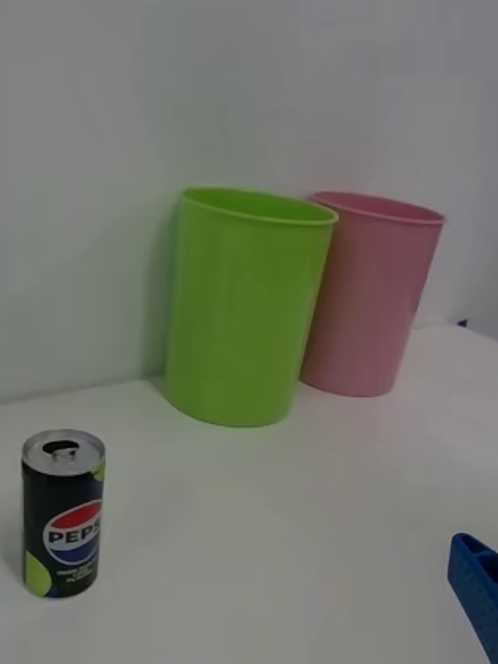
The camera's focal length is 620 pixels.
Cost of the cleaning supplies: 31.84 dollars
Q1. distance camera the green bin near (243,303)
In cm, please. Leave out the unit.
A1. 61.1

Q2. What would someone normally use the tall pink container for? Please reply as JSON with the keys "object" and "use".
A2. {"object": "pink bin", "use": "holding trash or waste"}

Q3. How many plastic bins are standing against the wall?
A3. There are two bins against the wall.

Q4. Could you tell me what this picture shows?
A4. A green bin and a pink bin stand against a pale wall on a white surface, with a dark Pepsi can in front and part of a blue object at the right edge.

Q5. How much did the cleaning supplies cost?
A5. 31.84 dollars

